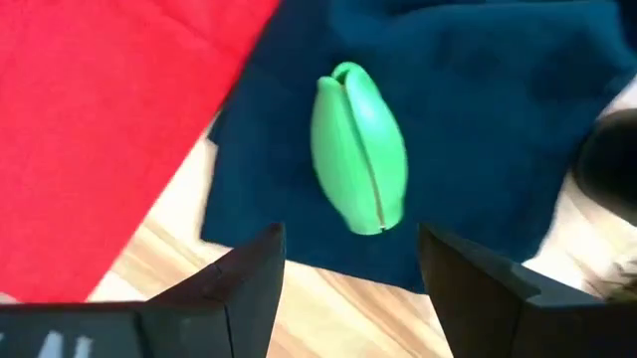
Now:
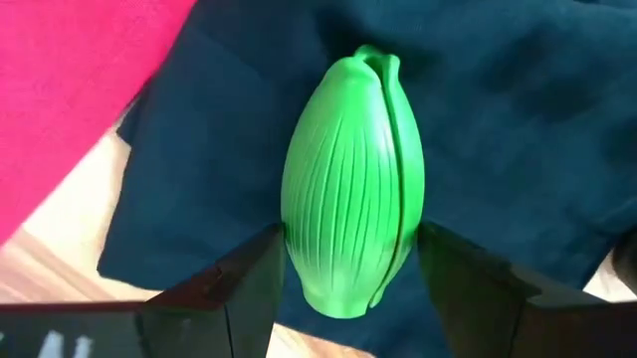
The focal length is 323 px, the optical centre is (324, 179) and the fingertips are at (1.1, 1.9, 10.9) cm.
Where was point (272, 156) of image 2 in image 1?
[307, 137]
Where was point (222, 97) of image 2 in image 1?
[272, 104]
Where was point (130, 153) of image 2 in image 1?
[218, 150]
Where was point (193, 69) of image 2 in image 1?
[253, 88]
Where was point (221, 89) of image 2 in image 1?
[271, 99]
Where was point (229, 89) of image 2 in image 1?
[275, 99]
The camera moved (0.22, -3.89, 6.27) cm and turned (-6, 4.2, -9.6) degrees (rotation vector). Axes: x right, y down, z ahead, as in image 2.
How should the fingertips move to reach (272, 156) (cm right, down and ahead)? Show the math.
Match in image 1: (307, 137)
Lens distortion: small
Corrected for the turn = (307, 137) rotated by (6, -4.2, 9.6) degrees = (293, 97)
Parallax in y = 97 - 156 = -59 px
Pixels from centre = 97 - 179 = -82 px
Depth = (focal length · move down - pixels from centre · move ahead) / parallax = (323 · (-3.89) - (-82) · 6.27) / (-59) = (-1256.47 - (-514.14)) / (-59) = -742.33 / (-59) = 12.6 cm
Right of the camera = (x - centre x) · depth / focal length = (272 - 324) · 12.6 / 323 = -2.0 cm
Down from the camera = (y - centre y) · depth / focal length = (156 - 179) · 12.6 / 323 = -0.9 cm
Offset = (right, down, depth) - fingertips = (-2.0, -0.9, 12.6) - (1.1, 1.9, 10.9) = (-3.1, -2.8, 1.7) cm
Would the fingertips close on that exact spot? no
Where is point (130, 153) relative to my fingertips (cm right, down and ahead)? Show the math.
Match in image 1: (218, 150)
Lens distortion: small
Corrected for the turn = (218, 150) rotated by (6, -4.2, 9.6) degrees = (199, 94)
Parallax in x = 199 - 130 = 69 px
Pixels from centre = 199 - 324 = -125 px
Depth = (focal length · move right - pixels from centre · move ahead) / parallax = (323 · 0.22 - (-125) · 6.27) / 69 = (71.06 - (-783.75)) / 69 = 854.81 / 69 = 12.4 cm
Right of the camera = (x - centre x) · depth / focal length = (130 - 324) · 12.4 / 323 = -7.4 cm
Down from the camera = (y - centre y) · depth / focal length = (153 - 179) · 12.4 / 323 = -1.0 cm
Offset = (right, down, depth) - fingertips = (-7.4, -1.0, 12.4) - (1.1, 1.9, 10.9) = (-8.5, -2.9, 1.5) cm
Would the fingertips close on that exact spot? no
